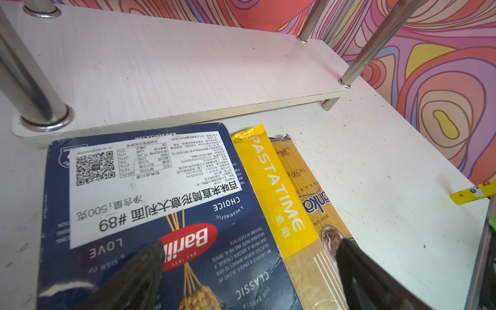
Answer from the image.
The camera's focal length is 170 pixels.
The forward offset of the wide Barilla box near (150,171) from the gripper's fingertips along the approach axis is five centimetres.
Lining my fingers up with the wide Barilla box near (150,171) takes a sideways move of eight centimetres to the left.
